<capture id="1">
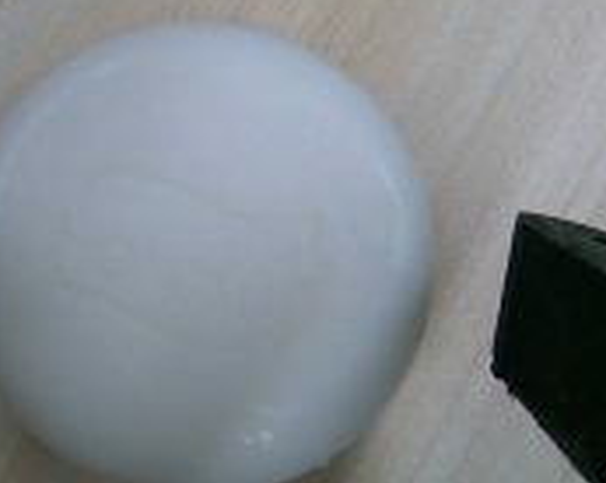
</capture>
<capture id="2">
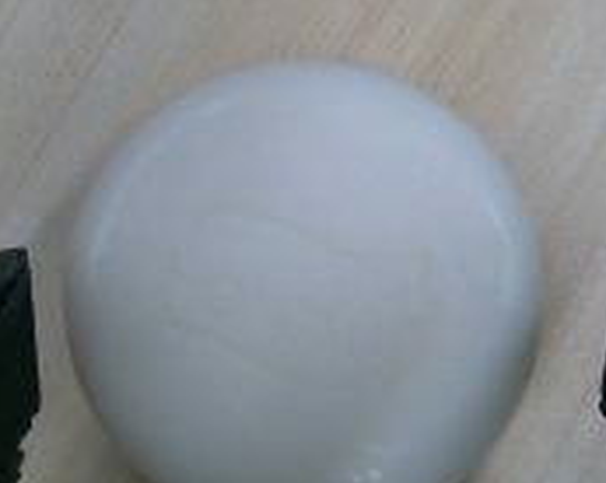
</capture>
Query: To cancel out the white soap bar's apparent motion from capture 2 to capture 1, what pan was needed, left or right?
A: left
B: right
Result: A
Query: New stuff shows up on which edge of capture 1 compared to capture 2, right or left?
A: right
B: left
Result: A
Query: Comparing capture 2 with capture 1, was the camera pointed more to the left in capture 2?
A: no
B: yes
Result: B
